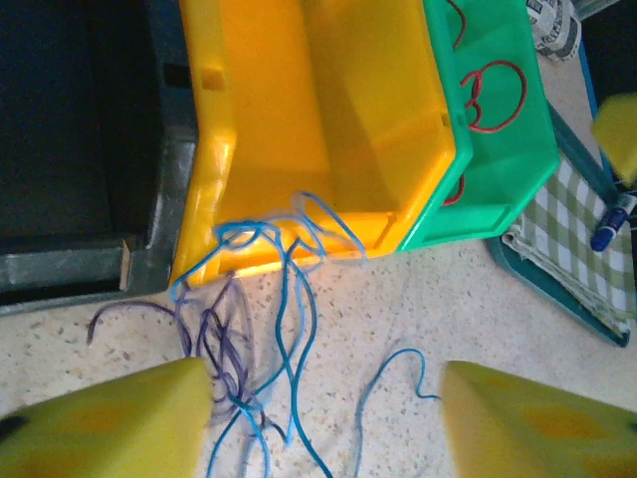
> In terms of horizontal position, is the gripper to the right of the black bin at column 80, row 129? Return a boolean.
True
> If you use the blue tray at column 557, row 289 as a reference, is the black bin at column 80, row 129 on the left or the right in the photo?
left
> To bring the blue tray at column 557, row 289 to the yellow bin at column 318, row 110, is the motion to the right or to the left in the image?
left
